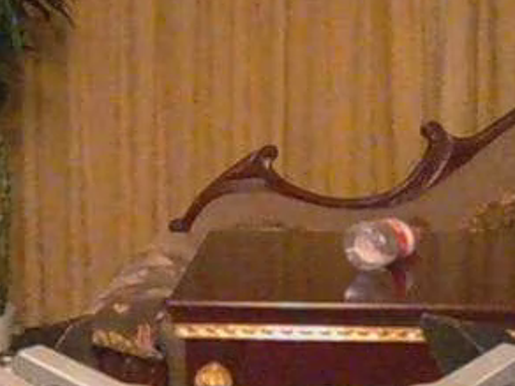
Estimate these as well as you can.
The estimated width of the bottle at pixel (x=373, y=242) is 7 cm.
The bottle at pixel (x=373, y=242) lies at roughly 94 cm from the camera.
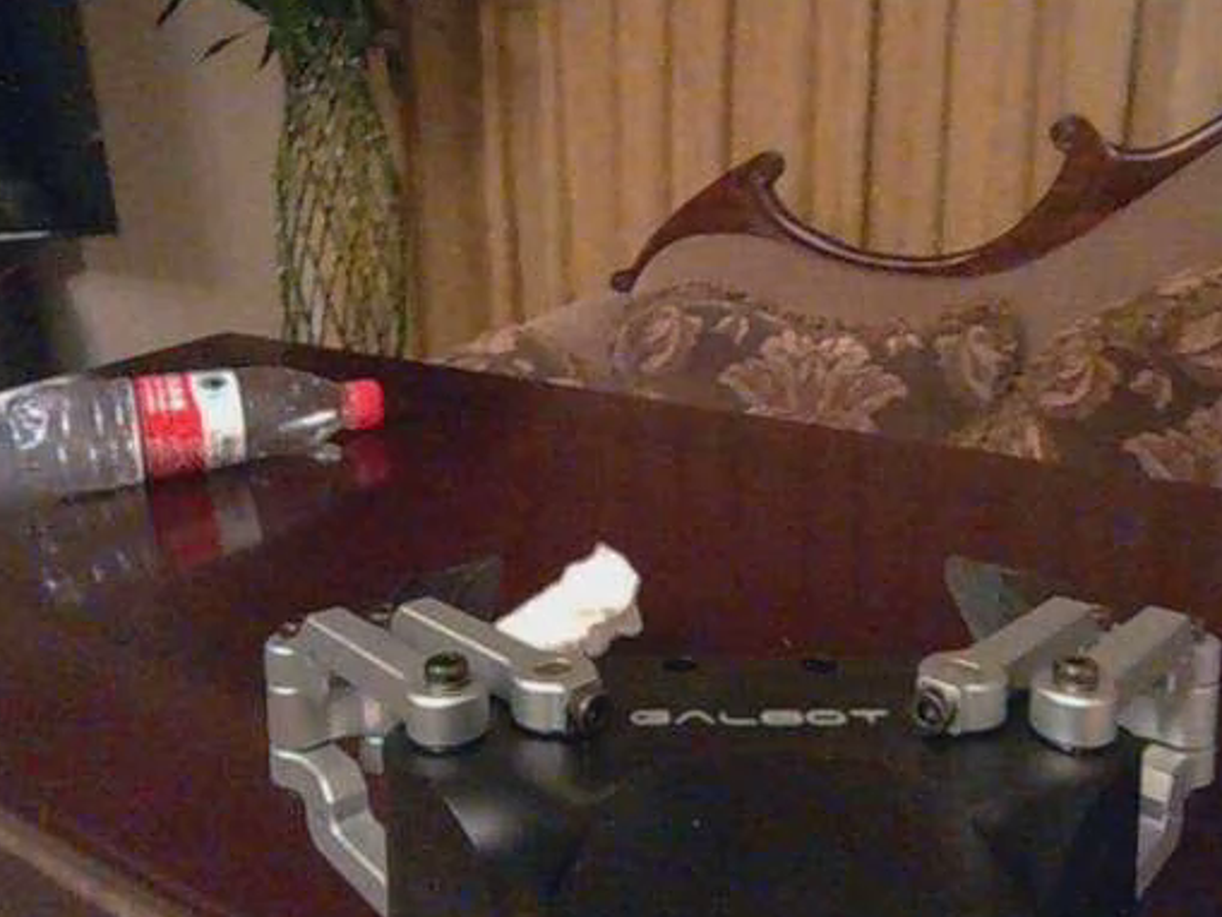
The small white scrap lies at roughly 35 cm from the camera.
